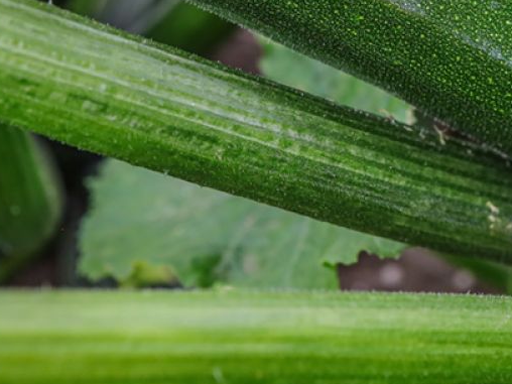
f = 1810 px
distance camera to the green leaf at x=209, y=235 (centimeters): 54.5
